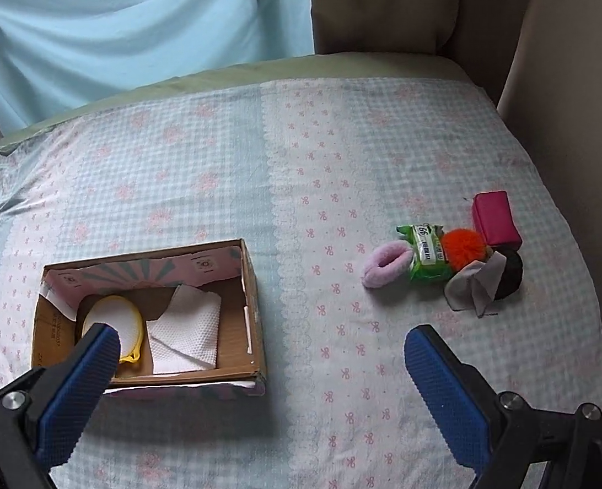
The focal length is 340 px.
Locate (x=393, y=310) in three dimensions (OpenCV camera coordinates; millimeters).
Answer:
(131, 93, 460)

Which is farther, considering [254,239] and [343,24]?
[343,24]

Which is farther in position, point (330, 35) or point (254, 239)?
point (330, 35)

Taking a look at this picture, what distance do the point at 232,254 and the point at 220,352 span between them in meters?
0.136

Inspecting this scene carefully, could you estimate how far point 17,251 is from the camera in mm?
530

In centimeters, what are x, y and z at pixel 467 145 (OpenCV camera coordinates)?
(33.7, -19.2, 59.7)

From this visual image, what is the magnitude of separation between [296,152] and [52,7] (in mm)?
908

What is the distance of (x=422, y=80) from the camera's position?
69.1 centimetres

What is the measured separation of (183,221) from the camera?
544 mm

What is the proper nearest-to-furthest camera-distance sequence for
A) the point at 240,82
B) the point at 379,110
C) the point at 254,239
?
the point at 254,239
the point at 379,110
the point at 240,82

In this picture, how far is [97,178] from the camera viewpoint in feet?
1.991

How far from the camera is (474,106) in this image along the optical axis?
0.647 metres

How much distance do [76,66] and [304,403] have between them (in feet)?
3.844

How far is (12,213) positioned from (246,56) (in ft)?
2.749

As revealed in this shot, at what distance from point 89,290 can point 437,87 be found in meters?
0.818

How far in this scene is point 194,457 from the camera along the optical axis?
366 mm

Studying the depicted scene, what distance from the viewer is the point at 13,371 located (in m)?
0.406

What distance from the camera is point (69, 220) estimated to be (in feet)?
1.836

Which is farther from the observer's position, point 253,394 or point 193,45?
point 193,45

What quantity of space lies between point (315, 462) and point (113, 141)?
0.737m

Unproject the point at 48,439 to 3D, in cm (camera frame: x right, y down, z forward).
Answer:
(-5.9, 4.9, 5.5)

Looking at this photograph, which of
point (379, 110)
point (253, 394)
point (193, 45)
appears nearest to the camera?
point (253, 394)

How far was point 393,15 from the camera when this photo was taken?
667 millimetres
